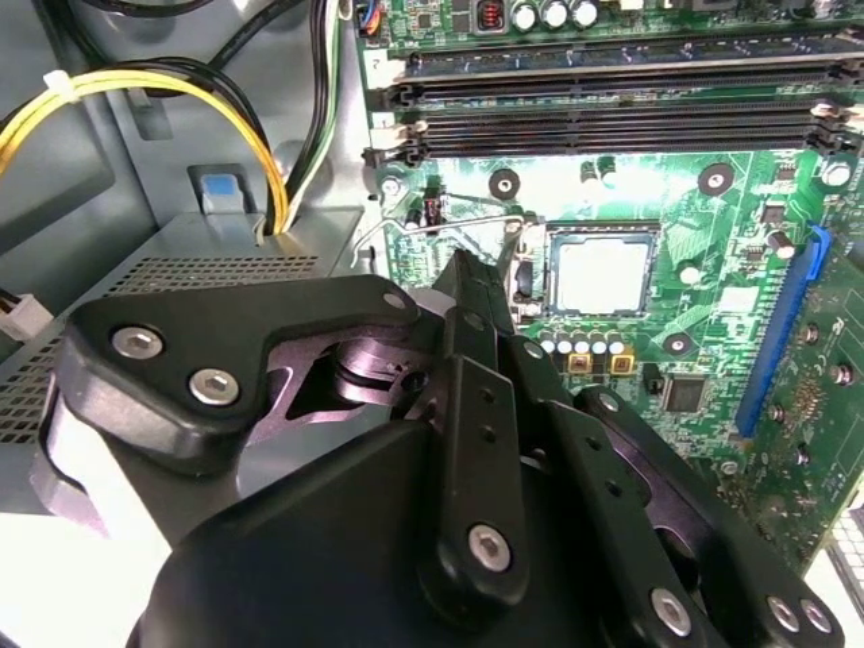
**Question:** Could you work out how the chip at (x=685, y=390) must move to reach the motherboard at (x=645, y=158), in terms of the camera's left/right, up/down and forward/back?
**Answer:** Left: 41 mm / up: 90 mm / back: 57 mm.

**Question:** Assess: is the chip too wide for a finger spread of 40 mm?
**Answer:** No.

